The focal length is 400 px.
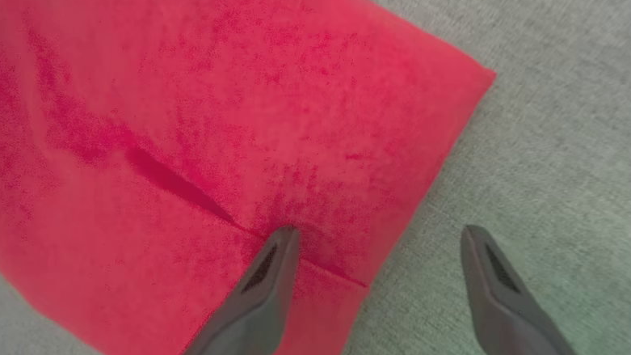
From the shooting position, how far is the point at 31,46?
14.9cm

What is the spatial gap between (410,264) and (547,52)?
86 mm

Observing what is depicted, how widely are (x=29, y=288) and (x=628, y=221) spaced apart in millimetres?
199

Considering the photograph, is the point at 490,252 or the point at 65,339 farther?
the point at 65,339

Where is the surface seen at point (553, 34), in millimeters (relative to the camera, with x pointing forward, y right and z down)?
(126, 82, -50)

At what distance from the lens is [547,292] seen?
0.381 feet

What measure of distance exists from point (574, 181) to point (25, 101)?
0.618 ft

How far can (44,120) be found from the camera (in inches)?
5.70

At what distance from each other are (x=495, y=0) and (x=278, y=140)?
0.095 m

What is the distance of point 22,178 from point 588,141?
0.191 m

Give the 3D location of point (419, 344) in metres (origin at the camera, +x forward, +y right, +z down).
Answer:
(0.127, 0.034, 0.054)

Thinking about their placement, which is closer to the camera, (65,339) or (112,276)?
(112,276)

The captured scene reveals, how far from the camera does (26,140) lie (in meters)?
0.149

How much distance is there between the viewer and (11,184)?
0.148m

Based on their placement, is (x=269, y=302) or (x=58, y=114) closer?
(x=269, y=302)

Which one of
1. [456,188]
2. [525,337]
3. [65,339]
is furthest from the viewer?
[65,339]

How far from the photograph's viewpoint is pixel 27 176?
0.483 ft

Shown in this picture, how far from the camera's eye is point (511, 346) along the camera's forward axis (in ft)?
0.229

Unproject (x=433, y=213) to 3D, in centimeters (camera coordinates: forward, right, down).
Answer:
(12.9, 3.9, 1.2)

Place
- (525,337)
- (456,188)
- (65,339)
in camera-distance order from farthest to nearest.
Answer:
(65,339) > (456,188) > (525,337)

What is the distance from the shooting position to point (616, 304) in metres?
0.110

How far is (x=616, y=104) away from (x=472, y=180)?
0.054 m

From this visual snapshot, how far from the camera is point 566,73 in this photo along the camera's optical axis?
12.3cm
